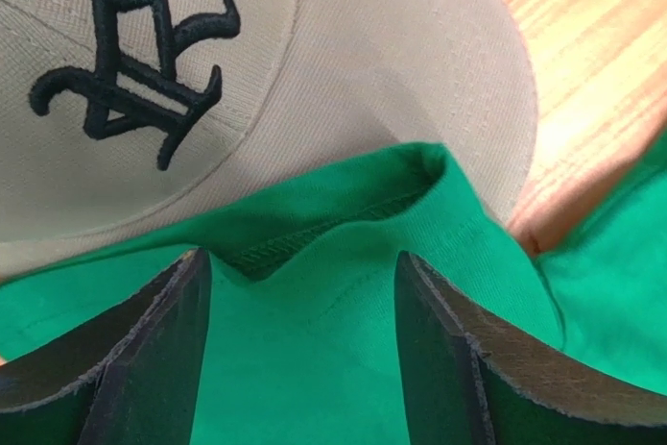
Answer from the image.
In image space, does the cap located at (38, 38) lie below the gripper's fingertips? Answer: no
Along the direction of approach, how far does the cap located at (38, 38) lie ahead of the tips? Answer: approx. 0.8 centimetres
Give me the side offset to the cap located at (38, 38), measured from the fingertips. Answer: 4.6 centimetres left
